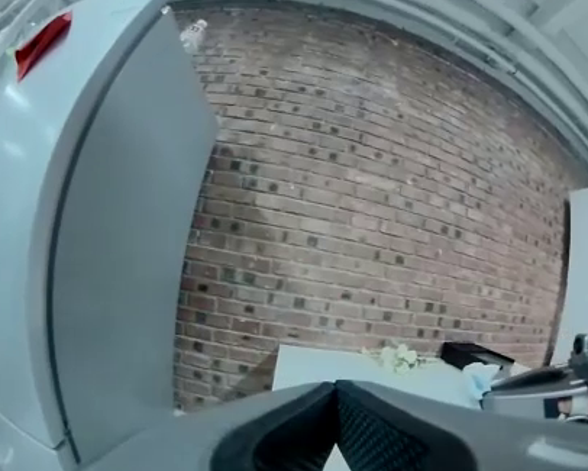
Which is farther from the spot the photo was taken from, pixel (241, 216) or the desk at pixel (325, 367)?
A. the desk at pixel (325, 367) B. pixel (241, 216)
B
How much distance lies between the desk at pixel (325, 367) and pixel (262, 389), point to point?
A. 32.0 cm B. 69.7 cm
A
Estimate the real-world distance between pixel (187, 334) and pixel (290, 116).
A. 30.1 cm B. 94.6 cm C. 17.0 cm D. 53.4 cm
B
